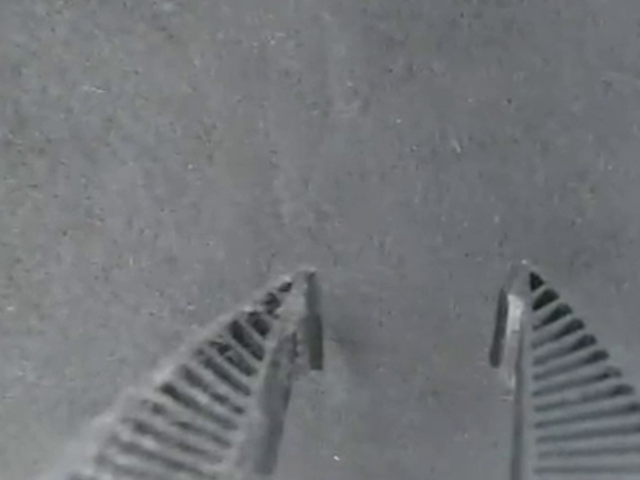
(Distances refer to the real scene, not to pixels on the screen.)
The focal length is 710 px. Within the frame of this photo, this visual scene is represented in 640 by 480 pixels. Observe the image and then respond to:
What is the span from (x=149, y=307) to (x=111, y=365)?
1.8 centimetres

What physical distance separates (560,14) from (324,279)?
92mm

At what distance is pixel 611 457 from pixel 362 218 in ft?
0.347

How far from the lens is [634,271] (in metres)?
0.186

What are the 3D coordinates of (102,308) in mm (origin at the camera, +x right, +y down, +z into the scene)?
(-55, 17, 188)

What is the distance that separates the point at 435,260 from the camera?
0.611 feet

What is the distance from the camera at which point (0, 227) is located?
0.607 ft

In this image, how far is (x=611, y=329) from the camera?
0.189 meters

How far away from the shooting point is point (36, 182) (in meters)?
0.183

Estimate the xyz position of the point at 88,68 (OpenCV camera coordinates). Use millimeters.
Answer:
(-57, -43, 179)

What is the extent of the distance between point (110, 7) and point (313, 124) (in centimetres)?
5.7

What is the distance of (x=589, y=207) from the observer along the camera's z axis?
0.184m

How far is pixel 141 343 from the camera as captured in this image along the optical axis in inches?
7.45

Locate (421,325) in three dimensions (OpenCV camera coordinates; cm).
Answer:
(2.7, 2.3, 18.9)

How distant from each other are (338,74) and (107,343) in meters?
0.091

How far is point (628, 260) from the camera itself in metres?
0.186

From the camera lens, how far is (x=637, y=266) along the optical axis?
0.186 metres

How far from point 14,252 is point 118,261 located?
0.084 ft
